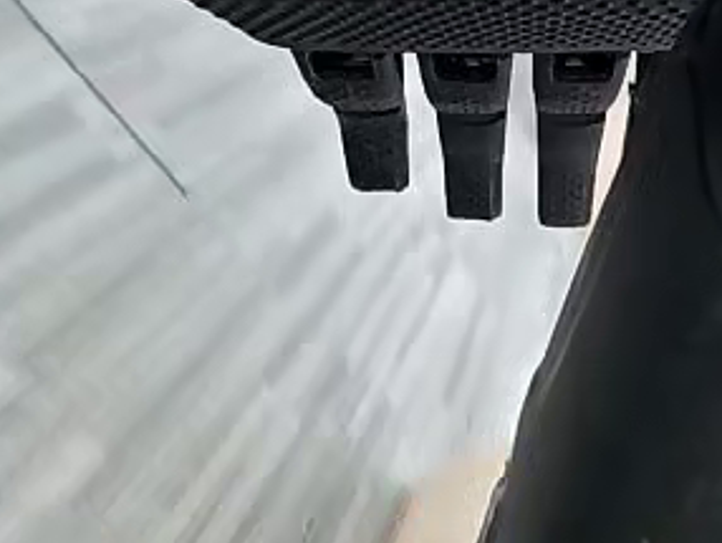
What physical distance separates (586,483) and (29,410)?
81.0 centimetres

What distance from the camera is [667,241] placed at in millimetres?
61

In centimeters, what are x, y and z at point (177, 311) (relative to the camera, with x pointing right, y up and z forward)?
(-20.6, -4.3, 98.4)

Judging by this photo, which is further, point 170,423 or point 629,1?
point 170,423

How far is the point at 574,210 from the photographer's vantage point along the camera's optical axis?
16.5 cm

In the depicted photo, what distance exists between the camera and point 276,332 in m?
1.089

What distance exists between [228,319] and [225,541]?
0.261 meters

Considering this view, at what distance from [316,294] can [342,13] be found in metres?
1.087

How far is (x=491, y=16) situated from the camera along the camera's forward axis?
8.6cm

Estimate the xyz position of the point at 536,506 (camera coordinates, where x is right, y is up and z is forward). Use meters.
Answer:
(0.018, -0.024, 0.080)

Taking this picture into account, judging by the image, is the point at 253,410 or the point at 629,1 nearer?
the point at 629,1

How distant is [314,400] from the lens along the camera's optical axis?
42.87 inches

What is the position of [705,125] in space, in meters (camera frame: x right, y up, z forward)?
(0.027, 0.012, 0.057)

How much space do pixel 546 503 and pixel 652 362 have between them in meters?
0.022

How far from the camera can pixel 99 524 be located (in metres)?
0.821

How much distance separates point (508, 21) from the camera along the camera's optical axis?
8.7cm

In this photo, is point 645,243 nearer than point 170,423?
Yes

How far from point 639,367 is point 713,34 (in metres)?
0.030

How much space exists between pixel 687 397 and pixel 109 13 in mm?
1155

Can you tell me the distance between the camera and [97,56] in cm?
105.5

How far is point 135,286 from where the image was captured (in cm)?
95.6
